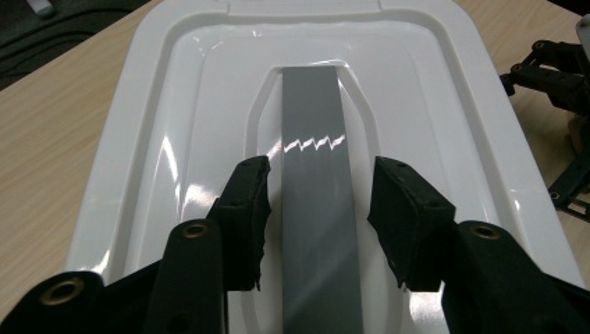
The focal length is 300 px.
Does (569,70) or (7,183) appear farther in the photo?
(7,183)

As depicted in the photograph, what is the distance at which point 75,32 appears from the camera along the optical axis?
4.121 feet

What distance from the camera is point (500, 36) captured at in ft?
1.078

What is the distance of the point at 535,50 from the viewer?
0.247m

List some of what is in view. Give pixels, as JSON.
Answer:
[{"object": "grey handle strip", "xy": [313, 139]}]

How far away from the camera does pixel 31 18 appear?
1.291 metres

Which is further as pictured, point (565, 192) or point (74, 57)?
point (74, 57)

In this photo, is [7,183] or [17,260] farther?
[7,183]

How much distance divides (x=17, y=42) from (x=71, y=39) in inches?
8.41

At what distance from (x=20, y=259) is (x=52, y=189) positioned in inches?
2.27

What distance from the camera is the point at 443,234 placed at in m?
0.076

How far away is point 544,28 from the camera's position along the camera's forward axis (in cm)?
33.3

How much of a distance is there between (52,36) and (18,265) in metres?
1.432

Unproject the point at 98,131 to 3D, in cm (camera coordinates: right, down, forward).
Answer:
(-18.5, -3.4, 28.1)

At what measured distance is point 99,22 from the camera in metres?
1.280

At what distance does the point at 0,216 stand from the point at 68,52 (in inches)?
7.15

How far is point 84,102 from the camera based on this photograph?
11.62 inches

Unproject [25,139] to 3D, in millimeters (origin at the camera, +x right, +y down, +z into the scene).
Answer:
(-250, -25, 278)
